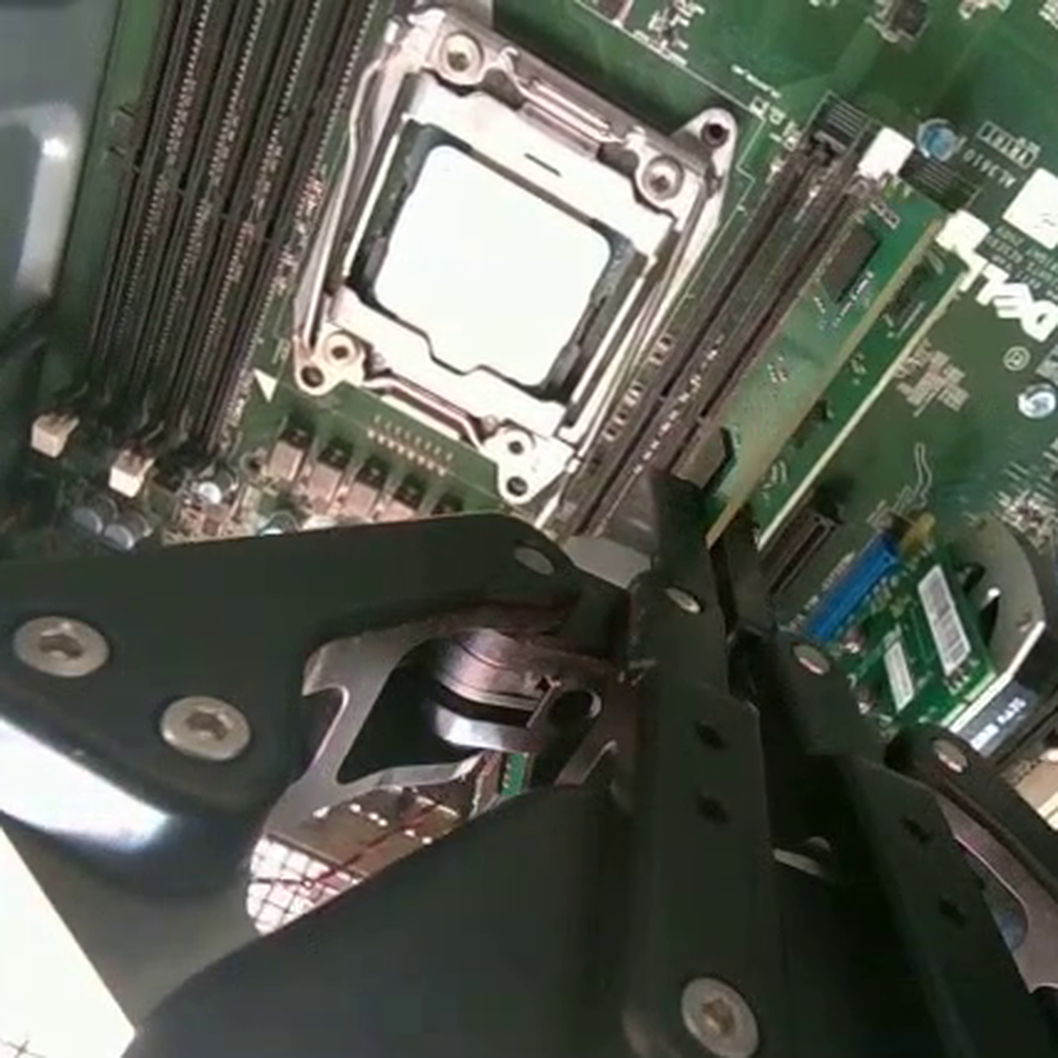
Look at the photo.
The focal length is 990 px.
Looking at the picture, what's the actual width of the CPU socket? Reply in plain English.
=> Around 3.0 inches, I'd say.
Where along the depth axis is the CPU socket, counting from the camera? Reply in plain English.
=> About 8.3 inches.
